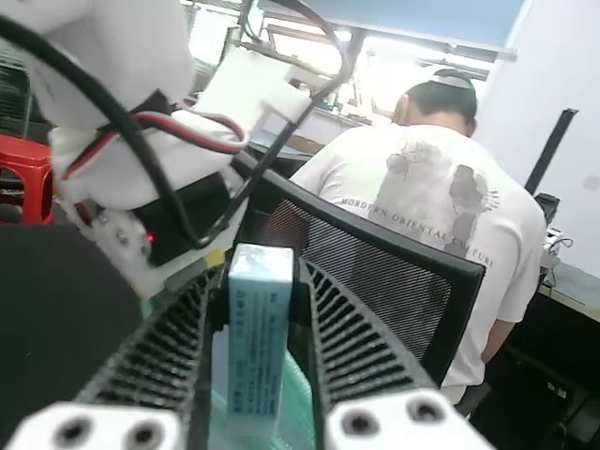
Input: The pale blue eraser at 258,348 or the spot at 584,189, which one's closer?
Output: pale blue eraser at 258,348
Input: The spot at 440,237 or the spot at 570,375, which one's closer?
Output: spot at 440,237
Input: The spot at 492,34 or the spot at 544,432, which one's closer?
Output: spot at 544,432
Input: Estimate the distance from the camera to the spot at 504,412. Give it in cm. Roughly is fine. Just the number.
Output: 143
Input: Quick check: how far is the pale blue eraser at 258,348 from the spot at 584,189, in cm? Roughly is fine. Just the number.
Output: 260
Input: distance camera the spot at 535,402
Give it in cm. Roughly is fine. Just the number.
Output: 137
